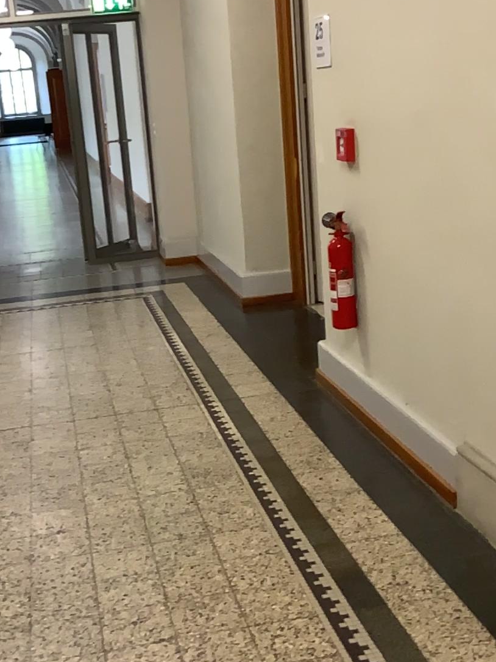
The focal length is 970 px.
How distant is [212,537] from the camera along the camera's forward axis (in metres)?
3.28

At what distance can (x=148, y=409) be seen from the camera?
15.1 ft

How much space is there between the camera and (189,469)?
12.7 feet

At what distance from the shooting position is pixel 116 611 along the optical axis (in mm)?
2835

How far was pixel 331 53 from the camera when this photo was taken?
4.21 m

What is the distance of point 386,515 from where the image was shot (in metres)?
3.36

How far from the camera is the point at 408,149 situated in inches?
137

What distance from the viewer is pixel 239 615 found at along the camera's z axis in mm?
2777

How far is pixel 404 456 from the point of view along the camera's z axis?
12.5 feet

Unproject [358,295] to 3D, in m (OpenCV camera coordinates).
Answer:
(0.48, -0.15, 4.25)
